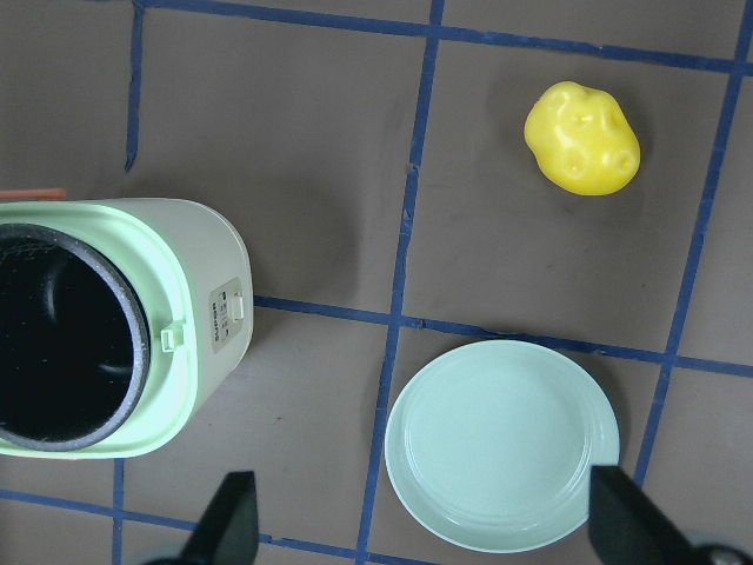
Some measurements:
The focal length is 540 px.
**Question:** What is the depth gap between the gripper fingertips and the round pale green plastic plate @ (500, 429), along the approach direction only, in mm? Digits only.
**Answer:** 318

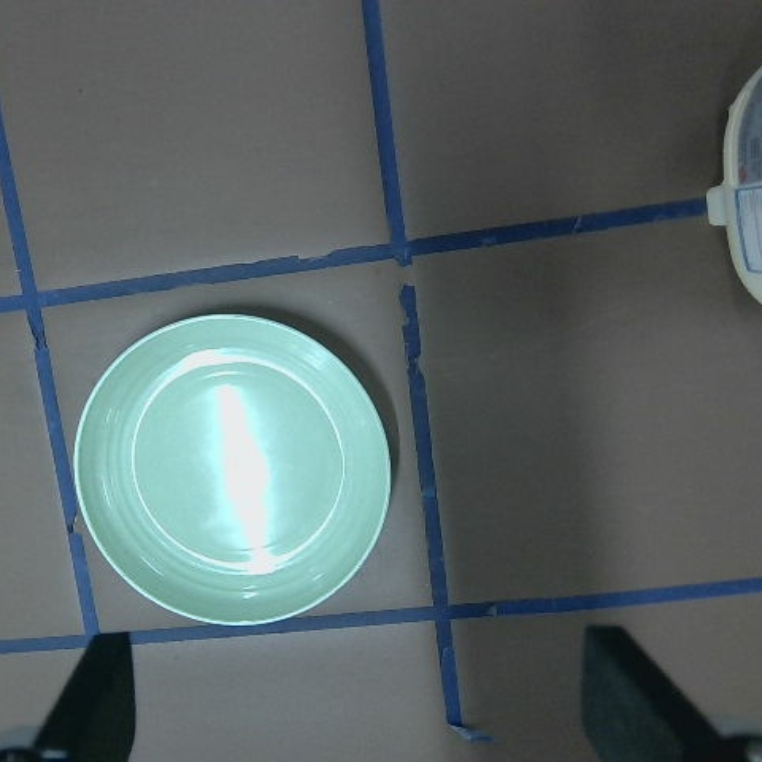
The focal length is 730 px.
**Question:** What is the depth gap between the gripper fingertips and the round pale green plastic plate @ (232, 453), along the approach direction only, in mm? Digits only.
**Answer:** 318

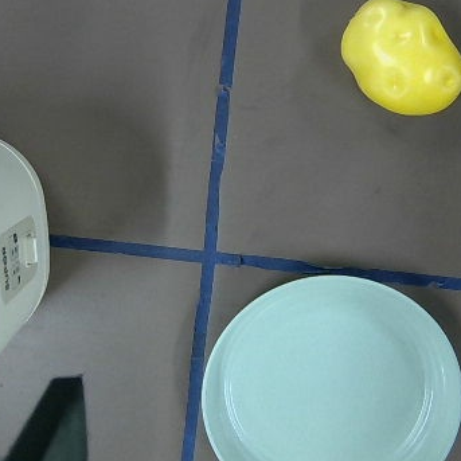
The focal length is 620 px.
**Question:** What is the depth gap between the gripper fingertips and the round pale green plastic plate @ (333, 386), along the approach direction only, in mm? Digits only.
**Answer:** 323

